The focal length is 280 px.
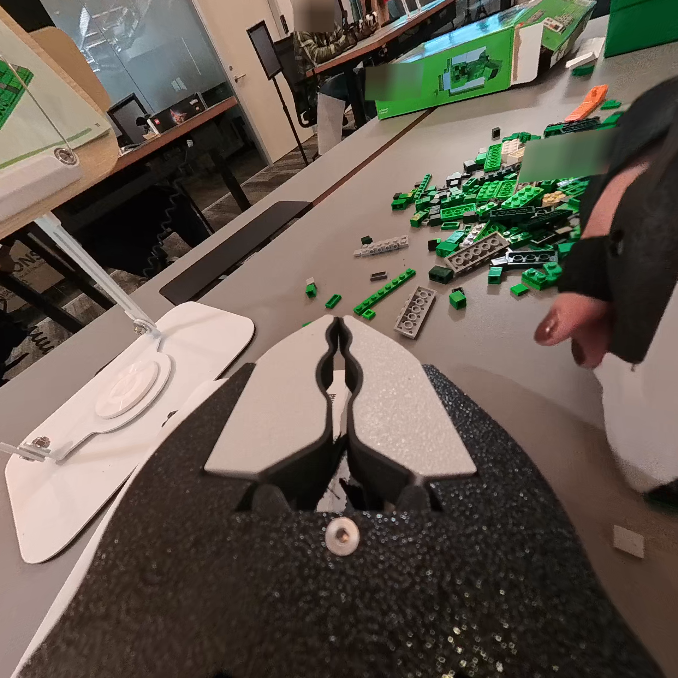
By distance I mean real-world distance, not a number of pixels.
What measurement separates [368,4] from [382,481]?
3428 millimetres

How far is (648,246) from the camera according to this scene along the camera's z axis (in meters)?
0.080

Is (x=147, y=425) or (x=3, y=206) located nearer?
(x=3, y=206)

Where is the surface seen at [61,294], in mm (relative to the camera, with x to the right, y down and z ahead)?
(-2829, -453, 2905)

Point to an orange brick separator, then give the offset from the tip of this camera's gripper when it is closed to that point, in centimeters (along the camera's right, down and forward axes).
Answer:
[587, 102], offset (29.2, -26.9, 19.1)

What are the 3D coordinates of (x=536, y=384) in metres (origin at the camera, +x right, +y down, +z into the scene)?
(0.107, 0.025, 0.154)

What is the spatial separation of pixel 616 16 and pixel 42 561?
0.834 meters

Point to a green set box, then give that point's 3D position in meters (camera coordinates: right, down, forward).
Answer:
[458,77], at (0.209, -0.457, 0.496)

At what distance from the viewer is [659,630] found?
0.300ft

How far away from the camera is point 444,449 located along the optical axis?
6.9 cm

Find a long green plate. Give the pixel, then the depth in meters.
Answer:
(385, 291), 0.242 meters

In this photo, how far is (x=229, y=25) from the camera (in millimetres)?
3062

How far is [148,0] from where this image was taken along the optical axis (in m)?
2.615

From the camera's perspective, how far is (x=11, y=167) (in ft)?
0.611

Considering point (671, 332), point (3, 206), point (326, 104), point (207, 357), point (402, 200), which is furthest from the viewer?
point (326, 104)

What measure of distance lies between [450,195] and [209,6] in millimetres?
4394

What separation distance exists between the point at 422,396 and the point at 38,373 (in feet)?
1.693

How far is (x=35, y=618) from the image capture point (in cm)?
16.3

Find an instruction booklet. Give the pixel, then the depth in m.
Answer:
(36, 121), 0.204 m

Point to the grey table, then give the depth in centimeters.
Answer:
(477, 367), 17.2 centimeters

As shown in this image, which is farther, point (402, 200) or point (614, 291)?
point (402, 200)

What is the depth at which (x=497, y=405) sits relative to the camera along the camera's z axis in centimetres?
15.4
